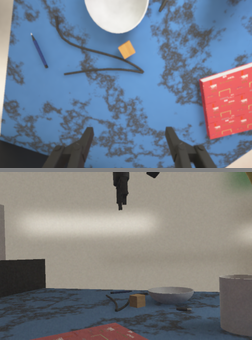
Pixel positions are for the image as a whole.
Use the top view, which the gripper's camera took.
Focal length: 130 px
What do the fingertips have to move, sideways, up/down and forward/back, to reach the pen at (x=39, y=52)? (Unit: mm)
Answer:
250 millimetres to the left / 22 millimetres up / 281 millimetres forward
How would you describe where the cube at (x=126, y=49) is, relative to the fingers, on all three gripper axes? (Unit: mm)
Answer:
6 millimetres to the left / 33 millimetres up / 252 millimetres forward
How far is the book at (x=234, y=99) beyond where the jaws currently end, along the gripper axis? (Unit: mm)
Answer:
about 252 millimetres
Should the end effector go left or right so it's aligned with the book at (x=234, y=99)?
Answer:
right
